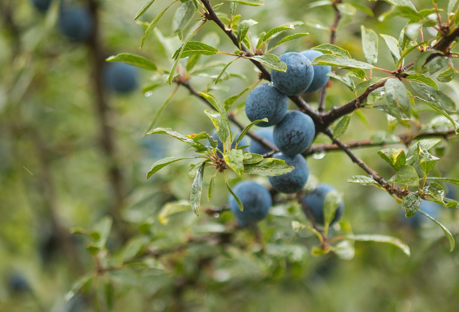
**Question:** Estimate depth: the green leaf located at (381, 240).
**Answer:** 0.194 m

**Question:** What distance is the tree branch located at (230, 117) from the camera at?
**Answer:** 0.201 m

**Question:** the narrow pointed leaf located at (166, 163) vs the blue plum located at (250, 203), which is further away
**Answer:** the blue plum

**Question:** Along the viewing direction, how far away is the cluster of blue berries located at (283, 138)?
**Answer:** 0.176 m

